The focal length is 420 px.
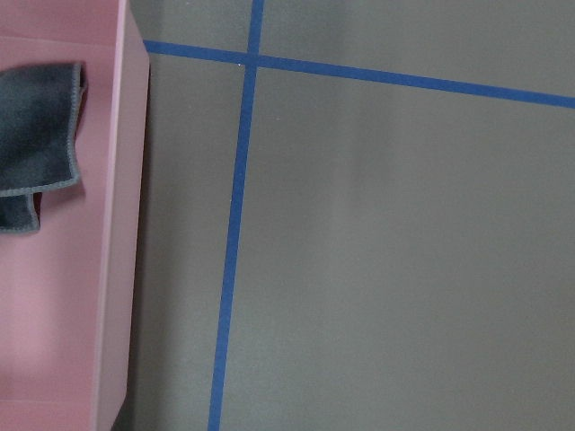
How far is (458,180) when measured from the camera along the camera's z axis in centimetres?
38.0

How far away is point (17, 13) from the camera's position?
312mm

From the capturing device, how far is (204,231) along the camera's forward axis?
1.182 feet

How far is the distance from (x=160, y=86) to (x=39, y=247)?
0.17 m

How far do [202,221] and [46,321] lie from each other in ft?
0.50

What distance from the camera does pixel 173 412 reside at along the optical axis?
1.179 ft

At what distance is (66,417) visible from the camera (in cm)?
33.6

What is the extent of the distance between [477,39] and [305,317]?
0.30 m

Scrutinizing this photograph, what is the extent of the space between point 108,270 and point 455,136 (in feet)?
1.02

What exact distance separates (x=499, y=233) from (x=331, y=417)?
8.98 inches

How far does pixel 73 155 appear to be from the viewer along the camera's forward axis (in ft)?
1.14

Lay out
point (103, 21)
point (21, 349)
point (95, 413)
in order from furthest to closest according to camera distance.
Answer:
1. point (21, 349)
2. point (103, 21)
3. point (95, 413)

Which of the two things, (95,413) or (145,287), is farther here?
(145,287)

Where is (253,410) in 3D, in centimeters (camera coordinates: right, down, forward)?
(-3.1, 17.3, 36.6)

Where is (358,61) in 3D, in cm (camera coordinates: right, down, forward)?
(6.3, -13.6, 37.1)

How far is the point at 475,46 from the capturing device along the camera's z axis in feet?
1.25

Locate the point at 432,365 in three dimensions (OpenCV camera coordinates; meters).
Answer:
(0.132, 0.138, 0.380)

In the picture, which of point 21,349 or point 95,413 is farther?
point 21,349

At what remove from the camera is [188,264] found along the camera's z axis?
35.9 cm

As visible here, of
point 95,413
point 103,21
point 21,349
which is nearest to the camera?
point 95,413

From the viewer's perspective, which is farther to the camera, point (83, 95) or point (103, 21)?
point (83, 95)

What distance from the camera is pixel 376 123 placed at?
373 millimetres

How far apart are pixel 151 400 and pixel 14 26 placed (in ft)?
1.08
